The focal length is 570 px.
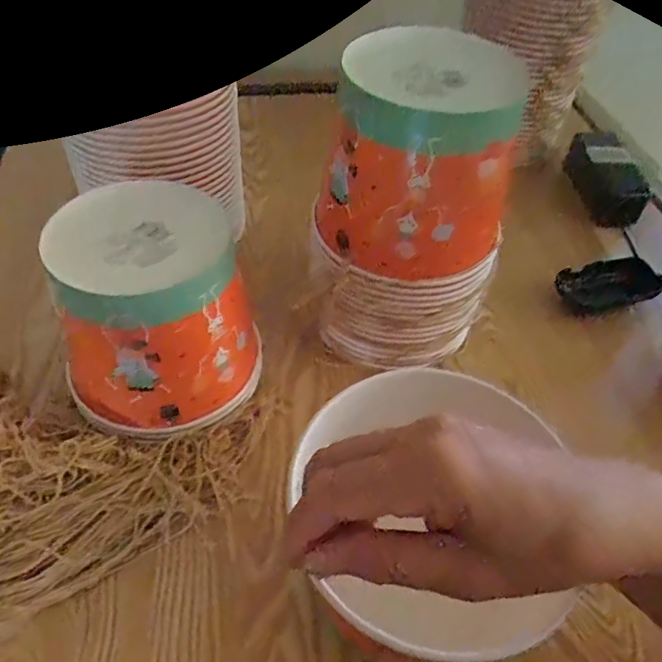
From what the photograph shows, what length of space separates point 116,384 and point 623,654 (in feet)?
1.295

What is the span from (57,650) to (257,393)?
228 mm

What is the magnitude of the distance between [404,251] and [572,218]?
38.0 cm

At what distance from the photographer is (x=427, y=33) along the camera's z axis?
44.7 cm

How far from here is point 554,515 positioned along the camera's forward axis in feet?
0.680

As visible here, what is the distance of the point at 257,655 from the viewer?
0.372 m

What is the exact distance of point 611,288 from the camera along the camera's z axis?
585mm

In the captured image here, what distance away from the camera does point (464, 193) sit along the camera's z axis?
1.311 ft

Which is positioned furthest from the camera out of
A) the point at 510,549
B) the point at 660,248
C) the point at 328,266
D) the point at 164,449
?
the point at 660,248

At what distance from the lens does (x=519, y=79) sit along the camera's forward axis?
1.268ft

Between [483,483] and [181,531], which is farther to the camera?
[181,531]

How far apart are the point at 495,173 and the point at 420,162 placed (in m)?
0.071

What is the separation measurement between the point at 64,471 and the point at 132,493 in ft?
0.161

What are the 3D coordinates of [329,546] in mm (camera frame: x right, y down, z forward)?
(0, 85, 226)

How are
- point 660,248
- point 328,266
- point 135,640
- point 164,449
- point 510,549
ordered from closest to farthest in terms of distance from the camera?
point 510,549 → point 135,640 → point 164,449 → point 328,266 → point 660,248

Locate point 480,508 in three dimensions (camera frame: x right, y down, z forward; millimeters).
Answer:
(56, 66, 213)

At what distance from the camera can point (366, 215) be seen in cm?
42.1

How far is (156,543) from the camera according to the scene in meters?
0.402

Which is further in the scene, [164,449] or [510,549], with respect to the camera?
[164,449]

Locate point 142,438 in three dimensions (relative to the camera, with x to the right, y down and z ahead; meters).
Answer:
(-0.145, 0.083, 0.438)

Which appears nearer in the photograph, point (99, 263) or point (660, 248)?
point (99, 263)

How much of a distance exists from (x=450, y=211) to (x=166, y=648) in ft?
1.152

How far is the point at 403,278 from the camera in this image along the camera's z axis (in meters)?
0.452
